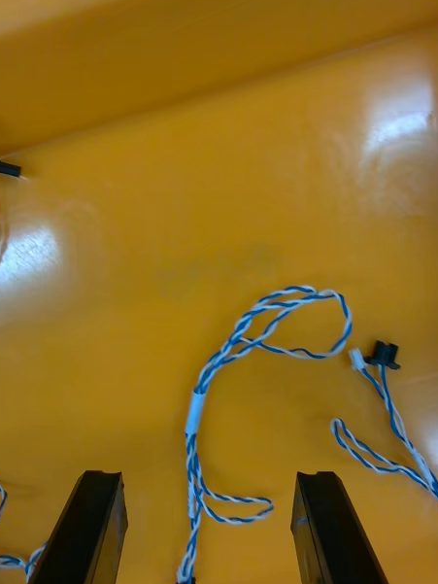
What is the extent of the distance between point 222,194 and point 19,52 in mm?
79

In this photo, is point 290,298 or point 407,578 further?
point 407,578

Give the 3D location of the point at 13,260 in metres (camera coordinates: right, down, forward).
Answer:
(-0.084, -0.013, 0.153)

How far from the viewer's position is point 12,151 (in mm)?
143

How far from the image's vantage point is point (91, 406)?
16.5 cm

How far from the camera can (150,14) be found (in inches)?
3.77

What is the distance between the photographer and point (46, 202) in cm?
14.9

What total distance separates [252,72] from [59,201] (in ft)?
0.285

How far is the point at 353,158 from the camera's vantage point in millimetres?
148

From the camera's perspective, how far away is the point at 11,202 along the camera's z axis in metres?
0.149

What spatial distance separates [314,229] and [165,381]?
0.288 feet

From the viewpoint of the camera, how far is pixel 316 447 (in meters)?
0.171

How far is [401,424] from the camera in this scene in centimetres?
16.6

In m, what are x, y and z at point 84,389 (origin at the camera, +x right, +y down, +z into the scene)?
(-0.059, 0.042, 0.164)

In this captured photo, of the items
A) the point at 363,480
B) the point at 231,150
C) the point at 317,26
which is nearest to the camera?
the point at 317,26

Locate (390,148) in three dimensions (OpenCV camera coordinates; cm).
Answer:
(6.6, -5.5, 14.8)

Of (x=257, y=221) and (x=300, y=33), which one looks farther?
(x=257, y=221)

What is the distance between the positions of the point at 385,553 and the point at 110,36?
0.236 metres

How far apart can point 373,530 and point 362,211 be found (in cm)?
14.8

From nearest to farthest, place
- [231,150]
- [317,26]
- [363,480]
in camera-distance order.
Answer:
[317,26], [231,150], [363,480]

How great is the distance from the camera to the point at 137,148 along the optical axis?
0.146 m

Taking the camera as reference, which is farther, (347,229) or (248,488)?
(248,488)

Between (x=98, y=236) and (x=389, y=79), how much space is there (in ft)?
0.411
